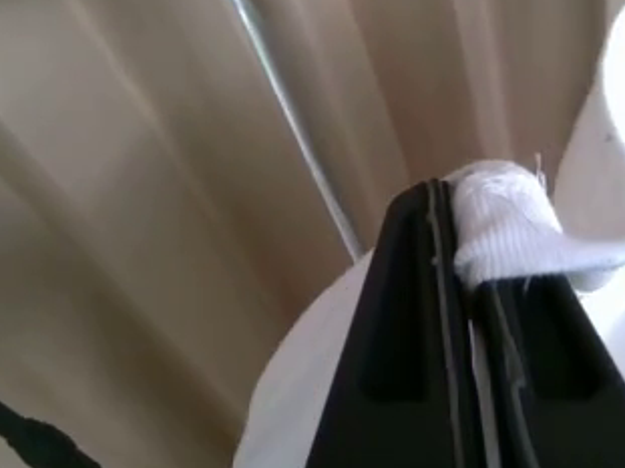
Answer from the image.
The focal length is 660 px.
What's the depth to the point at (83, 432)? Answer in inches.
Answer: 34 in.
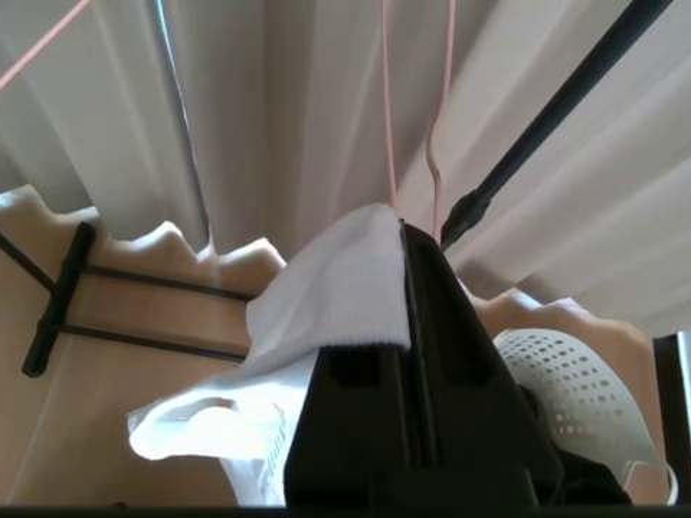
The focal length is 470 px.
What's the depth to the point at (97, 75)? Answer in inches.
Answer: 30 in.
